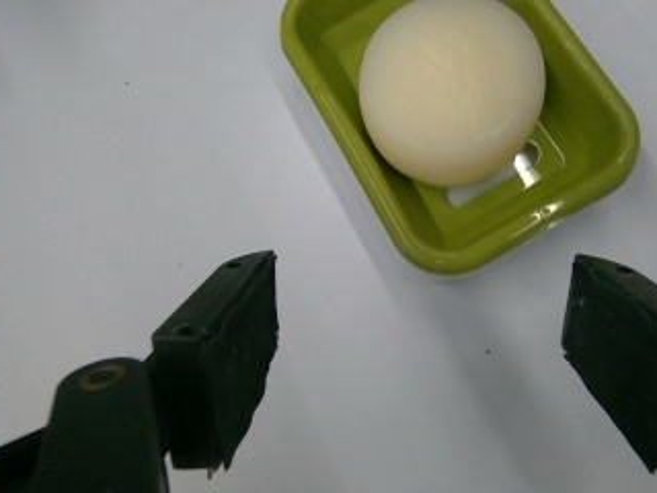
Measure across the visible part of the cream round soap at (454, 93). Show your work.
Actual span ≈ 6.2 cm
Opposite edges: (360, 93), (543, 93)
Span in the image = 543 − 360 = 183 px
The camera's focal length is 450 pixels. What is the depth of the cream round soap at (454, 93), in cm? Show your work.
Distance from the camera = focal length × actual span ÷ span in the image = 450 × 6.2 ÷ 183 = 15.2 cm
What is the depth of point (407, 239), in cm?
15.2
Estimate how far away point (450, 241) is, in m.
0.171
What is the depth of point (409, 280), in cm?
18.6
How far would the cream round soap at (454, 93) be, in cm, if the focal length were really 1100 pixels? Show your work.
Distance from the camera = focal length × actual span ÷ span in the image = 1100 × 6.2 ÷ 183 = 37.3 cm
